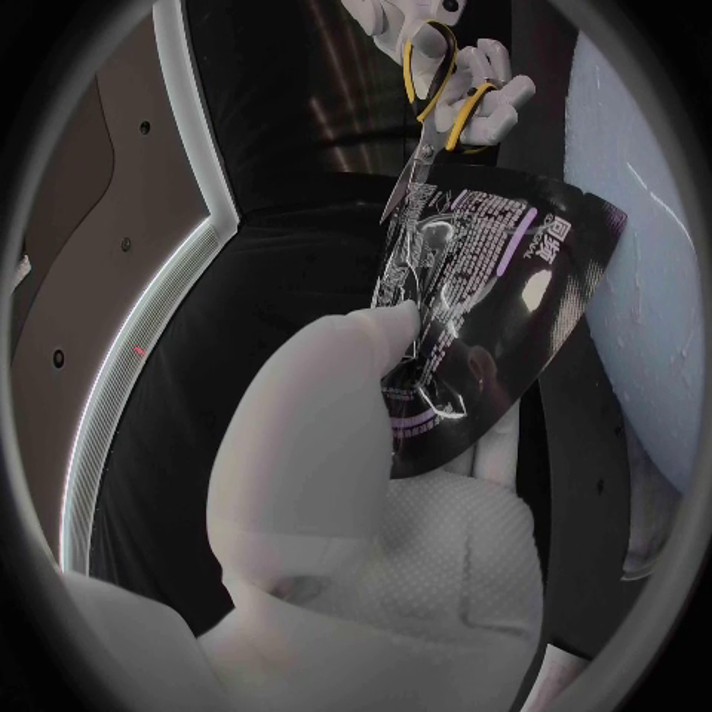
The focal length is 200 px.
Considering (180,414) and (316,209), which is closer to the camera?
(180,414)

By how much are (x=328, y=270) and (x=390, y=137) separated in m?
0.677

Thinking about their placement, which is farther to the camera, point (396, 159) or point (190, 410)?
point (396, 159)

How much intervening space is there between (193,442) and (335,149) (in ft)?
4.307

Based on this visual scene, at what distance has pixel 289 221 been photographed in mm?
1122

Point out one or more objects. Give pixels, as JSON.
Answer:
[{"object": "packet", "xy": [475, 318]}, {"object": "scissors", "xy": [430, 111]}]

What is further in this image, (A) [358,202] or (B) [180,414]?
(A) [358,202]

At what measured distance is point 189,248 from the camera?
941 millimetres

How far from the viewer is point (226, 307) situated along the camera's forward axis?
87.5cm

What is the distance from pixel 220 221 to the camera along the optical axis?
108.0 centimetres

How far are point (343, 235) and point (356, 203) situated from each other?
23.1 centimetres

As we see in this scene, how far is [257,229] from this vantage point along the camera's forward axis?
119.1cm

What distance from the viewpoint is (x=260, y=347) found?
73.6cm

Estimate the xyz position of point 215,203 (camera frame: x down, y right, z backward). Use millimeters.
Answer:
(-817, -956, -1004)

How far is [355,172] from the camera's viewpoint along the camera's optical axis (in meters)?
0.964

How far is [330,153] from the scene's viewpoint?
90.7 cm

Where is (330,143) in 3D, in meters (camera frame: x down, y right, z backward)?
(-0.939, -0.158, -0.869)

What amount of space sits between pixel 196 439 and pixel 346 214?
116.1 cm
